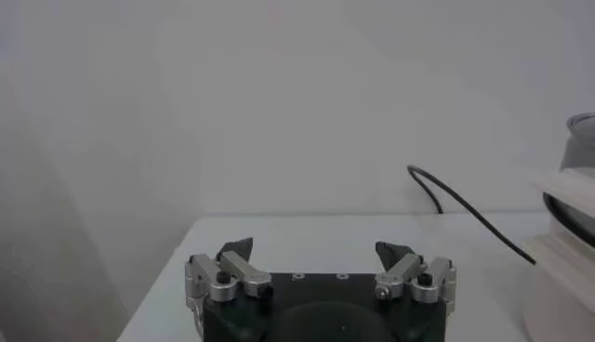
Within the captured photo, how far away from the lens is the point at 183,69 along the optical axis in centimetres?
48.5

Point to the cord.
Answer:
[456,200]

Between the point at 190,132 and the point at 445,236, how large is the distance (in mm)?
466

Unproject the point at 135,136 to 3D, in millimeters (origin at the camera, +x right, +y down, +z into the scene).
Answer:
(-281, -62, 521)

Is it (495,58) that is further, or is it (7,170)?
(7,170)

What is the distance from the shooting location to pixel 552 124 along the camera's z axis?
0.520 meters

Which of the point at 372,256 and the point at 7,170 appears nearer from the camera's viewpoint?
the point at 372,256

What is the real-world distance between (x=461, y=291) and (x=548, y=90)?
1.206ft

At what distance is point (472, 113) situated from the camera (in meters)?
0.517

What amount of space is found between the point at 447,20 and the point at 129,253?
0.698 meters

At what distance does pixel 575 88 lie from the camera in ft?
1.623

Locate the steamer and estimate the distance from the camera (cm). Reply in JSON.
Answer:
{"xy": [576, 224], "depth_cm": 25.4}

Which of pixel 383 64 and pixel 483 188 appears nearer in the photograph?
pixel 383 64

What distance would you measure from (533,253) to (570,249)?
0.081 ft

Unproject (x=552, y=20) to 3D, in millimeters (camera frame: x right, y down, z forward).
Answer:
(385, -230, 461)

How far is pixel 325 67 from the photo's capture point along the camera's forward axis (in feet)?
1.601

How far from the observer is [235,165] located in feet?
1.781

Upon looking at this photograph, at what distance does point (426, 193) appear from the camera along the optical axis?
1.875 ft

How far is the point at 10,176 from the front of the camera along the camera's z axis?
0.542m
